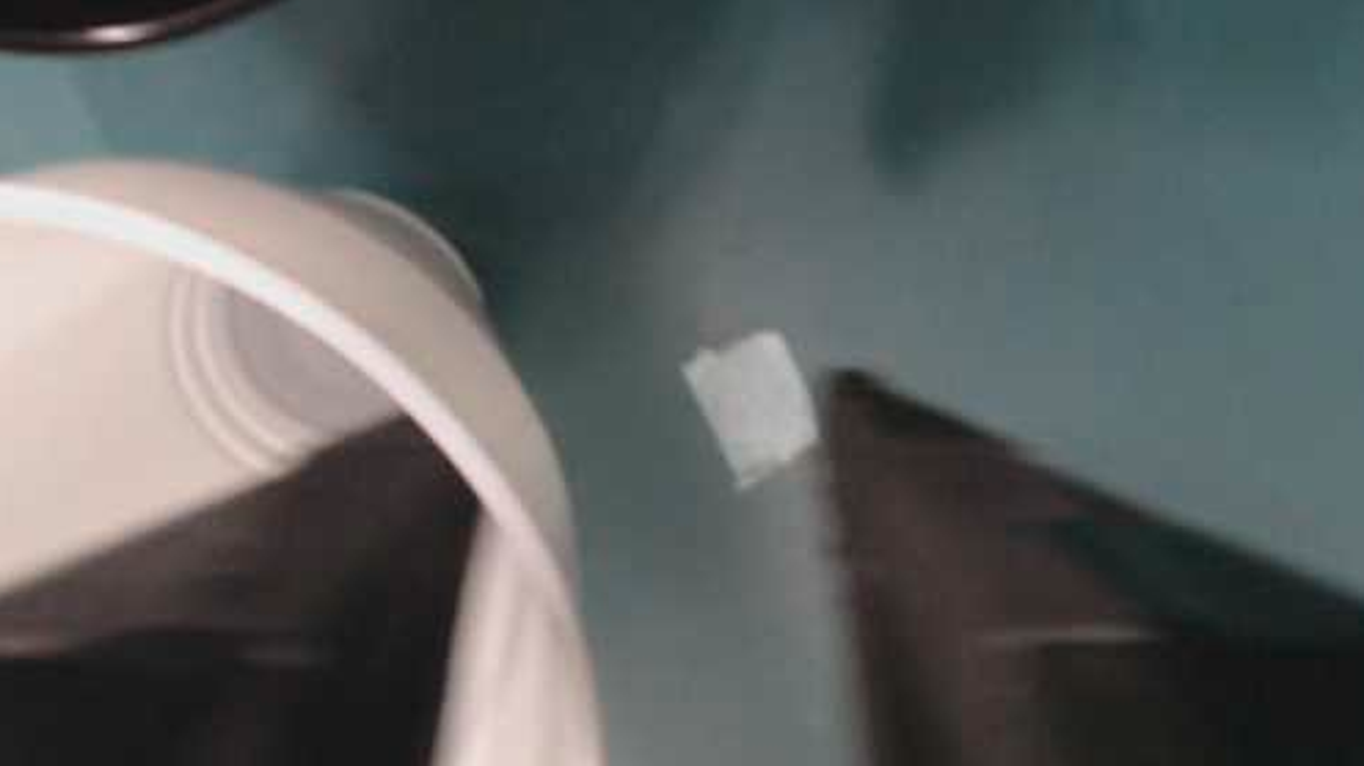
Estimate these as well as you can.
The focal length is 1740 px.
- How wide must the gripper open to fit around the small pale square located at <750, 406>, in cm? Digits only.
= 1.3
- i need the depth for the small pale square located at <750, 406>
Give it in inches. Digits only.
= 7.9
